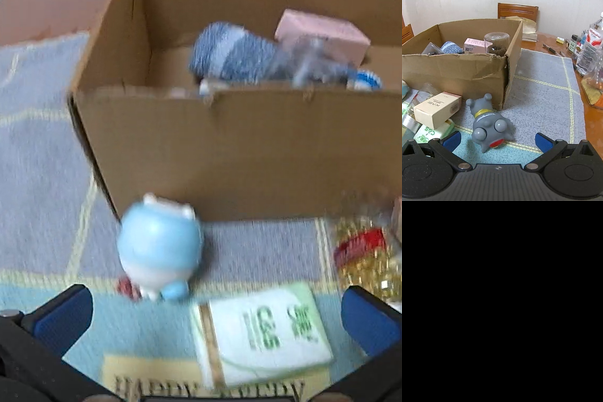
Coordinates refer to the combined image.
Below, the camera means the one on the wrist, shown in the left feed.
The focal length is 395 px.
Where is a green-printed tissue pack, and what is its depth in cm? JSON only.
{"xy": [264, 337], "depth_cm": 17.9}
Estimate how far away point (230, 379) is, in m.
0.17
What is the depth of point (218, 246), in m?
0.23
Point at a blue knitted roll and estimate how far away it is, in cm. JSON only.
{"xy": [232, 51], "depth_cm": 29.9}
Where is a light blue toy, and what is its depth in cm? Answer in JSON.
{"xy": [158, 247], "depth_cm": 19.4}
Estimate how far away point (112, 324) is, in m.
0.21
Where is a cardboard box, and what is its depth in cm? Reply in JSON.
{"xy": [301, 147], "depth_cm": 18.3}
